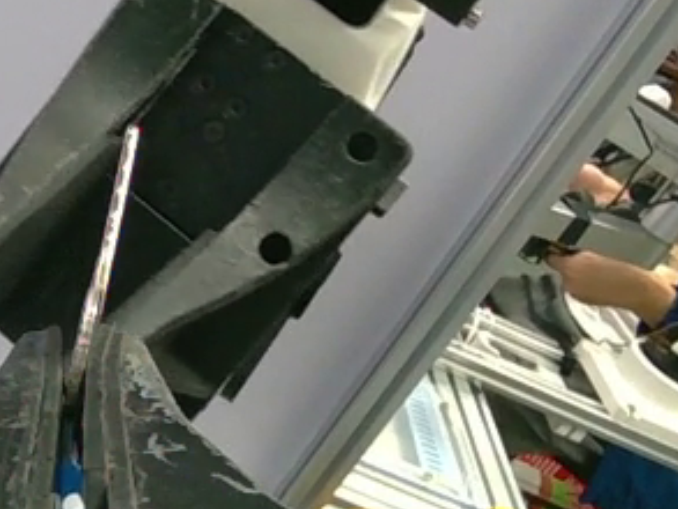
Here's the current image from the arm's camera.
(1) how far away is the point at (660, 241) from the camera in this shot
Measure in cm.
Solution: 94.9
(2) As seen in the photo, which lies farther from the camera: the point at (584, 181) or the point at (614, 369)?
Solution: point at (614, 369)
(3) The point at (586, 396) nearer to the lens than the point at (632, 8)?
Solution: No.
